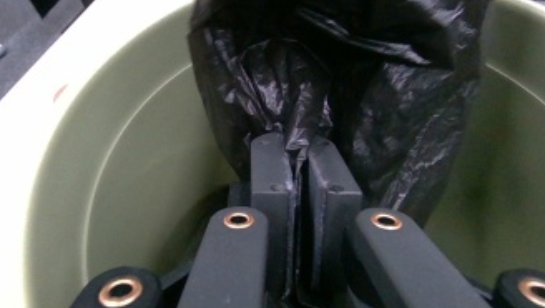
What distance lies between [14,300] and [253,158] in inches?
2.87

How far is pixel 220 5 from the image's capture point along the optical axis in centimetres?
10.1

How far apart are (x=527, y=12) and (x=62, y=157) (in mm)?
199

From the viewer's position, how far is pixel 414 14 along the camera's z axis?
9.0 cm

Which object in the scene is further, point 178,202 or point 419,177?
point 178,202

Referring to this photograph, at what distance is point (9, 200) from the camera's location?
0.337m

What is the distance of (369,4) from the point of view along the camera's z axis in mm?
94

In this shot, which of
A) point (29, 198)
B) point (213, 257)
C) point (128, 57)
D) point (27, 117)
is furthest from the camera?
point (27, 117)

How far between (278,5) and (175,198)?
0.132 metres

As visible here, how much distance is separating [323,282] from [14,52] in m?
1.875

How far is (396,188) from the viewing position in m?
0.099

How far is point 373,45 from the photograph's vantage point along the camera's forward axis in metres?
0.096

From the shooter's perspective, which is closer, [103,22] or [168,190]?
[168,190]

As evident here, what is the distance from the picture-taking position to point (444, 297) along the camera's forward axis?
0.178 feet

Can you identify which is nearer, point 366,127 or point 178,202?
point 366,127

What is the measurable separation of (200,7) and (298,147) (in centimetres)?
5.2

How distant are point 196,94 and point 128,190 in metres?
0.062

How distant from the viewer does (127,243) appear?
161 millimetres

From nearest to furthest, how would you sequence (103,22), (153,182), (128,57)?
(128,57) → (153,182) → (103,22)

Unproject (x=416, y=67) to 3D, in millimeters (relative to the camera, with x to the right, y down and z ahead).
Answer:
(38, -23, 95)

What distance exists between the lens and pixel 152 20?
0.522ft

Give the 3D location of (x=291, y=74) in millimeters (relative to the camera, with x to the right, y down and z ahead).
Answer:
(6, -24, 109)

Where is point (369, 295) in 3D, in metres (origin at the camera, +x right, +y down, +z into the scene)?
(0.018, 0.026, 0.068)
